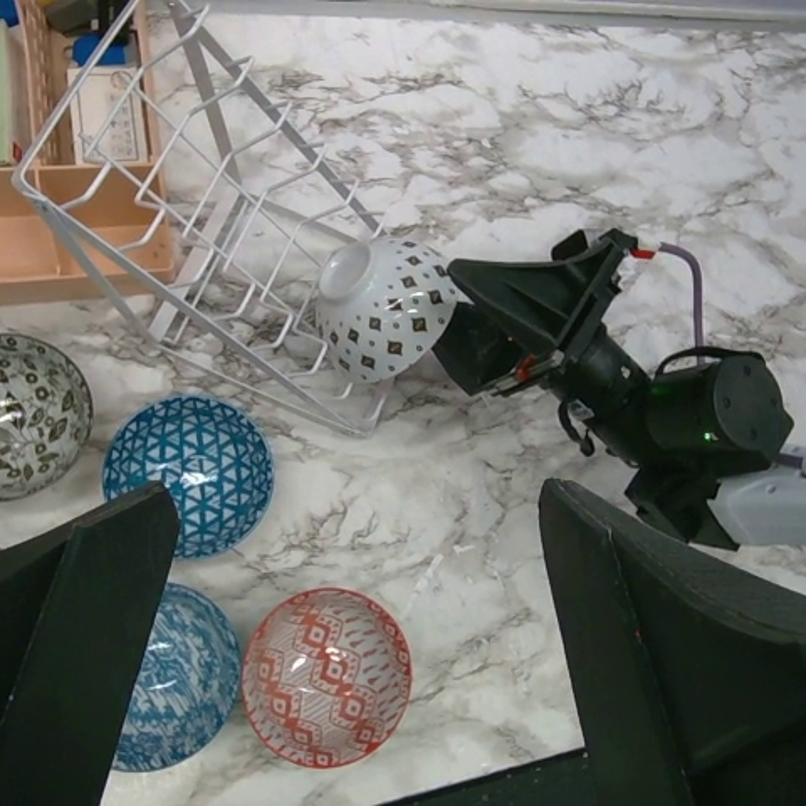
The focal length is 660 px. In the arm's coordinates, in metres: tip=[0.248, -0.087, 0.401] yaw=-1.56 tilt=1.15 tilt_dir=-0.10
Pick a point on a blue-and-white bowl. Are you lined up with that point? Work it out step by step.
Blue-and-white bowl: pixel (193, 444)
Where the gripper would land, going straight down: (264, 562)
Error right in the picture ≈ -0.057 m
Error up in the picture ≈ 0.086 m
Picture right, in the arm's axes = (cos(yaw), sin(yaw)) = (cos(-1.56), sin(-1.56)) = (0.011, -1.000)
Picture up, in the arm's axes = (-sin(yaw), cos(yaw)) = (1.000, 0.011)
Move = error right × picture right + error up × picture up = -0.057 × (0.011, -1.000) + 0.086 × (1.000, 0.011) = (0.085, 0.058) m
Target = tip + move = (0.248, -0.087) + (0.085, 0.058) = (0.333, -0.029) m
Length of the move = √(0.085² + 0.058²) = 0.103 m
Lined up (within 0.02 m)? 0.103 ≥ 0.02, so no
